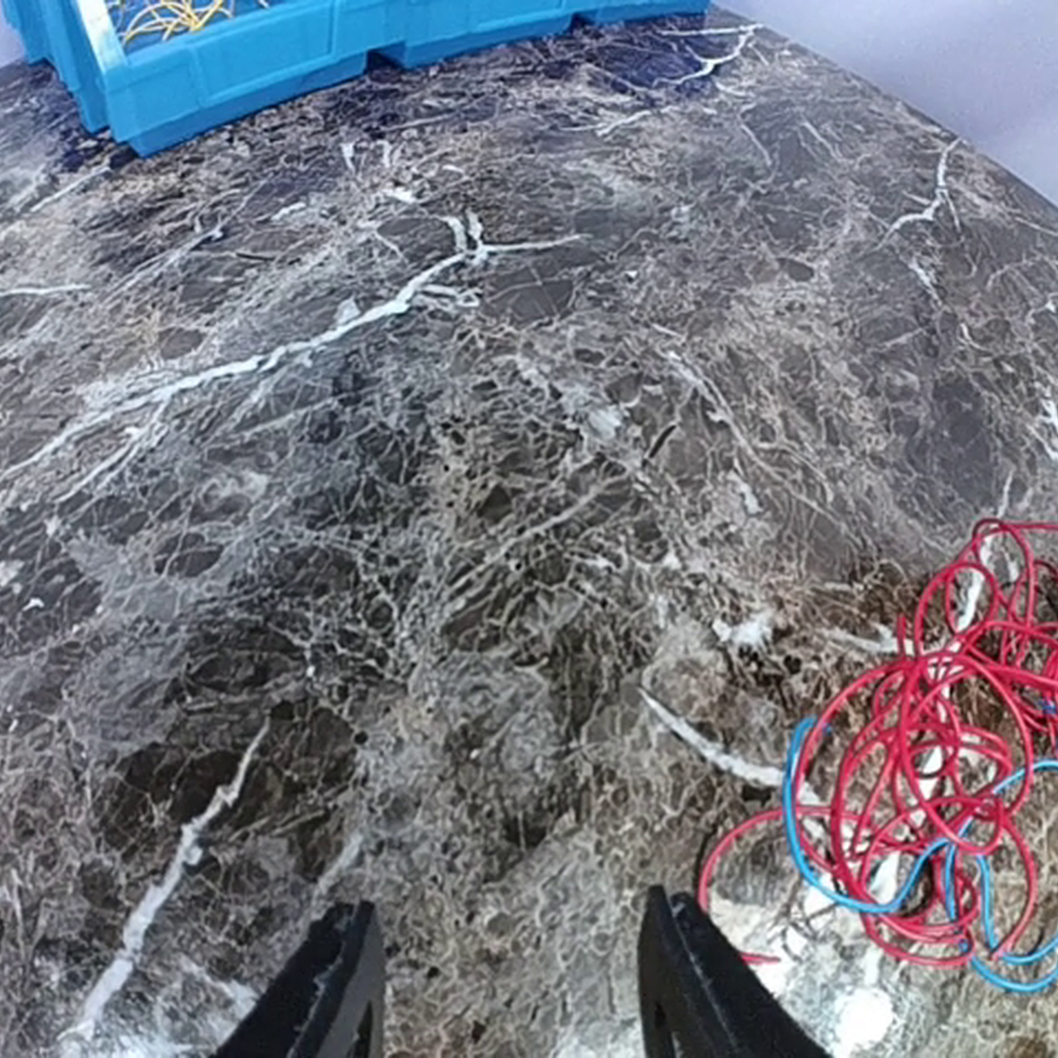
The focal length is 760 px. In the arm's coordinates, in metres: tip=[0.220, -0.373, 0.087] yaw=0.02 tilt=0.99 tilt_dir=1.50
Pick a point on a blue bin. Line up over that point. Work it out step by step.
Blue bin: pixel (164, 93)
Spot straight below the gripper: (469, 943)
Gap right in the picture ≈ -0.137 m
Gap up in the picture ≈ 0.290 m
Picture right, in the arm's axes = (cos(yaw), sin(yaw)) = (cos(0.02), sin(0.02)) = (1.000, 0.020)
Picture up, in the arm's axes = (-sin(yaw), cos(yaw)) = (-0.020, 1.000)
Move = gap right × picture right + gap up × picture up = -0.137 × (1.000, 0.020) + 0.290 × (-0.020, 1.000) = (-0.143, 0.287) m
New position = tip + move = (0.220, -0.373) + (-0.143, 0.287) = (0.077, -0.086) m
Distance to move = √((-0.143)² + 0.287²) = 0.321 m
Lined up before the move (within 0.02 m)? 0.321 ≥ 0.02, so no
